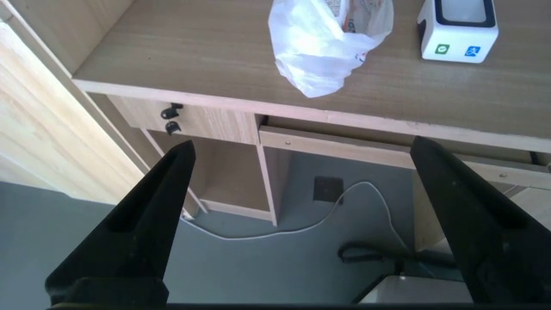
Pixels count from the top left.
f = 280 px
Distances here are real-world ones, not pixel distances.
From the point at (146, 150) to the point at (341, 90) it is 20.6 inches.
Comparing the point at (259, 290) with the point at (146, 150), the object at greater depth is the point at (259, 290).
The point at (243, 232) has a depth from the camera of 41.8 inches.
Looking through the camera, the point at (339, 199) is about 43.0 inches away.
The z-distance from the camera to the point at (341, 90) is 17.4 inches.
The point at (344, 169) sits 46.0 inches from the camera.
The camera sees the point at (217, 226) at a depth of 42.5 inches.
